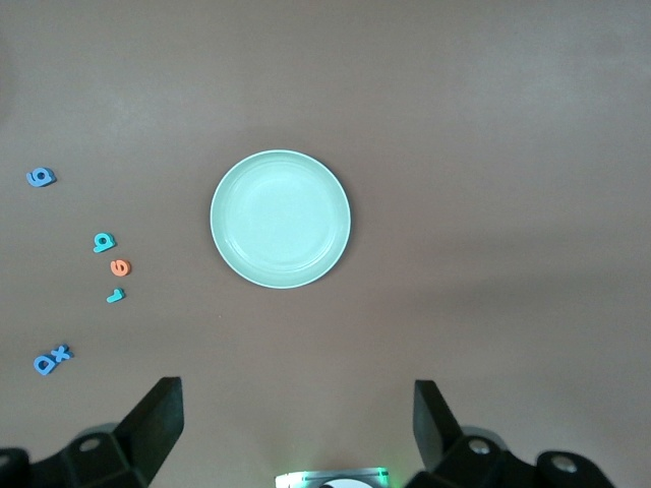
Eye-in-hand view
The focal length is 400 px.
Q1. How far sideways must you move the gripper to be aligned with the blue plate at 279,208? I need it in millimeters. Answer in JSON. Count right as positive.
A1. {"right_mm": -56}

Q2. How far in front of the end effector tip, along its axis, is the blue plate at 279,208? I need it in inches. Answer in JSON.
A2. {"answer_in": 16.5}

